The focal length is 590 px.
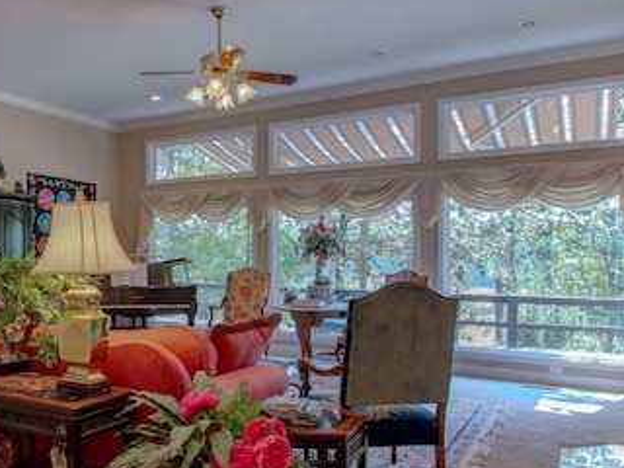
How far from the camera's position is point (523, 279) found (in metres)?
6.66

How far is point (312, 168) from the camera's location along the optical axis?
24.1ft

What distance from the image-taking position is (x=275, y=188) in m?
7.43

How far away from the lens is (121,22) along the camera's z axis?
15.6ft

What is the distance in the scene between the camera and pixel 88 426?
89.5 inches

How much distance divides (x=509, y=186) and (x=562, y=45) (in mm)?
1345

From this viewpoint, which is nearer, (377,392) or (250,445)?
(250,445)

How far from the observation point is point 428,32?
559cm

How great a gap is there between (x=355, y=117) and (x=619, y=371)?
3668 millimetres

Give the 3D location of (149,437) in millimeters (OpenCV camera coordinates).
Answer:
(-666, 835, 2312)

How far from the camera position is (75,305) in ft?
7.98

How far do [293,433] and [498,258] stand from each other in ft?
15.4

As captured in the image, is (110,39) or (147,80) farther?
(147,80)

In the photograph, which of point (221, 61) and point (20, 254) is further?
point (20, 254)

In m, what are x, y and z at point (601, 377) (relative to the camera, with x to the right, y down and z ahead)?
(2.62, 1.36, 6.16)

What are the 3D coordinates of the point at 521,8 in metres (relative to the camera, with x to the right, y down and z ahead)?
(1.57, -1.75, 5.21)

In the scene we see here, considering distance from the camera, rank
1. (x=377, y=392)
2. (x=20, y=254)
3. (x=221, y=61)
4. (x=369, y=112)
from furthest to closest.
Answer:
1. (x=369, y=112)
2. (x=20, y=254)
3. (x=221, y=61)
4. (x=377, y=392)

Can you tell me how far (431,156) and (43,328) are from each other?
5070 millimetres

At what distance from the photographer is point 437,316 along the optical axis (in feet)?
10.1

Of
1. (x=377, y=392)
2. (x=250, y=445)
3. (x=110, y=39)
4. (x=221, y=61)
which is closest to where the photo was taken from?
(x=250, y=445)

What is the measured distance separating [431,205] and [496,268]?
3.03ft

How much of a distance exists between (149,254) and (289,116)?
106 inches

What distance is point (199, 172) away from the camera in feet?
26.3
